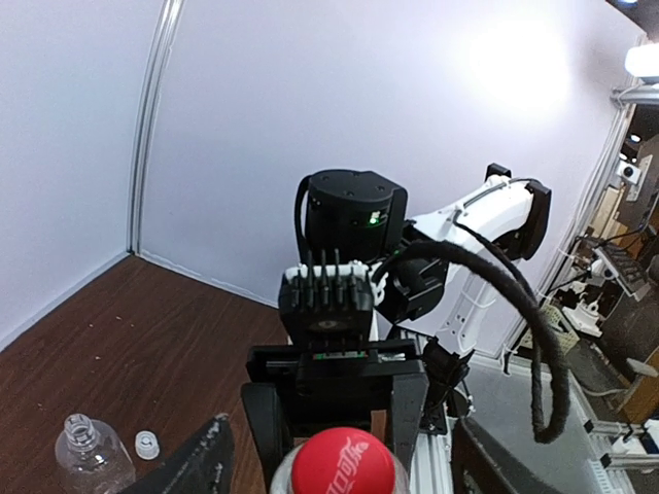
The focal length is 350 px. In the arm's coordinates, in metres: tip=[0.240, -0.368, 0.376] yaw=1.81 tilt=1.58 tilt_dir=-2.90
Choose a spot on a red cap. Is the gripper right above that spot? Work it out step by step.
Red cap: pixel (342, 460)
Spot straight below the gripper: (342, 436)
Gap right in the picture ≈ -0.001 m
Gap up in the picture ≈ -0.011 m
Picture right, in the arm's axes = (cos(yaw), sin(yaw)) = (cos(1.81), sin(1.81)) = (-0.237, 0.972)
Picture up, in the arm's axes = (-sin(yaw), cos(yaw)) = (-0.972, -0.237)
Move = gap right × picture right + gap up × picture up = -0.001 × (-0.237, 0.972) + (-0.011) × (-0.972, -0.237) = (0.011, 0.002) m
New position = tip + move = (0.240, -0.368) + (0.011, 0.002) = (0.251, -0.366) m
Length of the move = √(0.011² + 0.002²) = 0.011 m
Lined up (within 0.02 m)? 0.011 < 0.02, so yes
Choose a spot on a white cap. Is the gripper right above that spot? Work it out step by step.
White cap: pixel (147, 448)
Spot straight below the gripper: (342, 436)
Gap right in the picture ≈ -0.167 m
Gap up in the picture ≈ 0.161 m, after correcting for the viewing angle (in raw pixels, the point is below the landing spot)
Picture right, in the arm's axes = (cos(yaw), sin(yaw)) = (cos(1.81), sin(1.81)) = (-0.237, 0.972)
Picture up, in the arm's axes = (-sin(yaw), cos(yaw)) = (-0.972, -0.237)
Move = gap right × picture right + gap up × picture up = -0.167 × (-0.237, 0.972) + 0.161 × (-0.972, -0.237) = (-0.117, -0.200) m
New position = tip + move = (0.240, -0.368) + (-0.117, -0.200) = (0.123, -0.568) m
Length of the move = √((-0.117)² + (-0.200)²) = 0.232 m
Lined up (within 0.02 m)? 0.232 ≥ 0.02, so no
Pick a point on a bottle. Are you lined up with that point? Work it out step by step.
Bottle: pixel (95, 463)
Spot straight below the gripper: (342, 436)
Gap right in the picture ≈ -0.167 m
Gap up in the picture ≈ 0.061 m, after correcting for the viewing angle (in raw pixels, the point is below the landing spot)
Picture right, in the arm's axes = (cos(yaw), sin(yaw)) = (cos(1.81), sin(1.81)) = (-0.237, 0.972)
Picture up, in the arm's axes = (-sin(yaw), cos(yaw)) = (-0.972, -0.237)
Move = gap right × picture right + gap up × picture up = -0.167 × (-0.237, 0.972) + 0.061 × (-0.972, -0.237) = (-0.020, -0.177) m
New position = tip + move = (0.240, -0.368) + (-0.020, -0.177) = (0.220, -0.545) m
Length of the move = √((-0.020)² + (-0.177)²) = 0.178 m
Lined up (within 0.02 m)? 0.178 ≥ 0.02, so no
